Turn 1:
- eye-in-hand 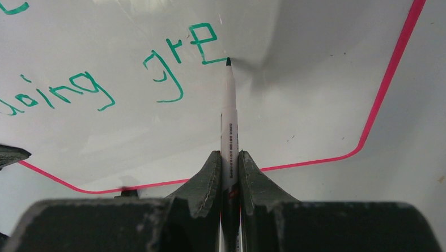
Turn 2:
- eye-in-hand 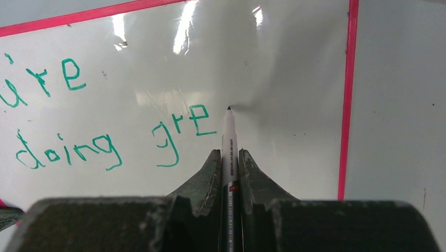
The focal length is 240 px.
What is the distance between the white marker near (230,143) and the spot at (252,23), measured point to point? Roughly 3.5 in.
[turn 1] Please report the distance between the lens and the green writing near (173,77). Roughly 6.6 in.
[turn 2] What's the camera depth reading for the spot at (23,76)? Roughly 7.4 in.
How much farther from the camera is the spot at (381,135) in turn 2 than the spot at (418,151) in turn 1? 2.0 in.
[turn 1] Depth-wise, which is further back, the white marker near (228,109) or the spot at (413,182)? The spot at (413,182).
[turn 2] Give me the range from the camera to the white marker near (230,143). Roughly 5.4 in.
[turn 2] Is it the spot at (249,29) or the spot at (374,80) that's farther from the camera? The spot at (374,80).
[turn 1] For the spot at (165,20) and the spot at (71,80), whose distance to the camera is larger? The spot at (71,80).
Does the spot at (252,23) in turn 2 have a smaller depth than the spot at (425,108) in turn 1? Yes.
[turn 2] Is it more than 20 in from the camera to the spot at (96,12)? No.
